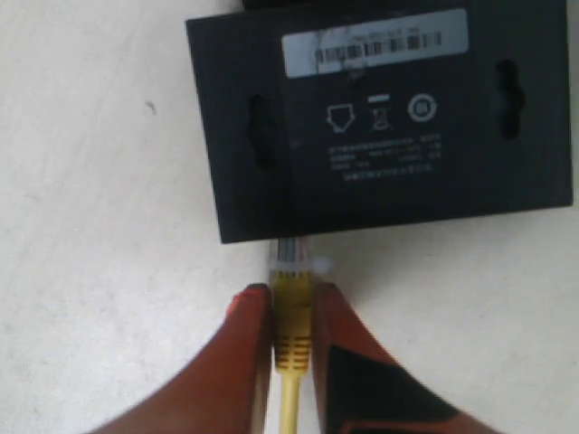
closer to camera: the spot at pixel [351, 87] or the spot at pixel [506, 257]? The spot at pixel [351, 87].
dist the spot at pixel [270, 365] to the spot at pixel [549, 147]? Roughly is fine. About 8 cm.
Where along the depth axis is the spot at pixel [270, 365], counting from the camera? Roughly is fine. About 11 cm.
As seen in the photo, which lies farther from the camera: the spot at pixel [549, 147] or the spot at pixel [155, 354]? The spot at pixel [155, 354].
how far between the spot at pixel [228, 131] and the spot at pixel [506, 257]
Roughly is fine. About 9 cm.
